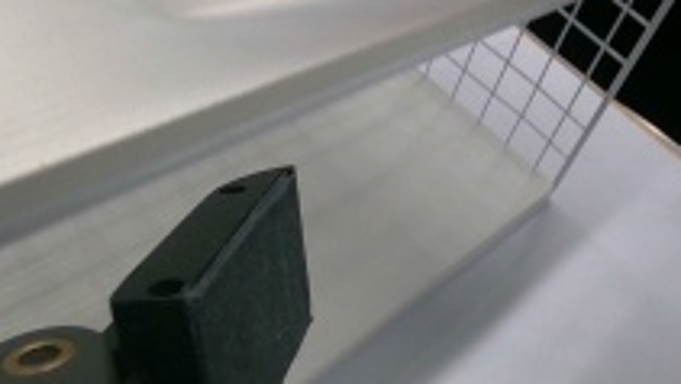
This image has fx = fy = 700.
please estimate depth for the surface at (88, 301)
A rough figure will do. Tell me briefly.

The surface at (88, 301) lies at roughly 33 cm from the camera.

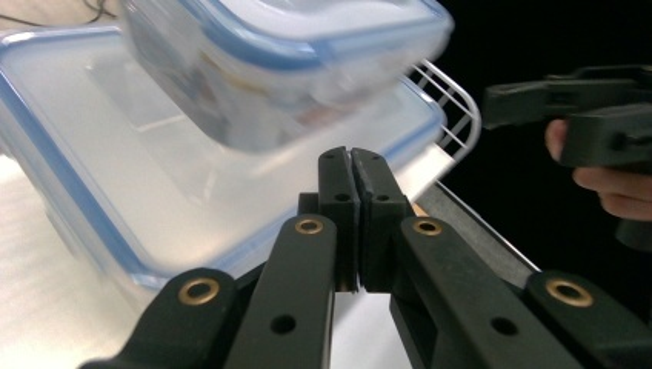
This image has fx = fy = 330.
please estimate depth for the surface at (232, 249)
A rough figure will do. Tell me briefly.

The surface at (232, 249) lies at roughly 10 cm from the camera.

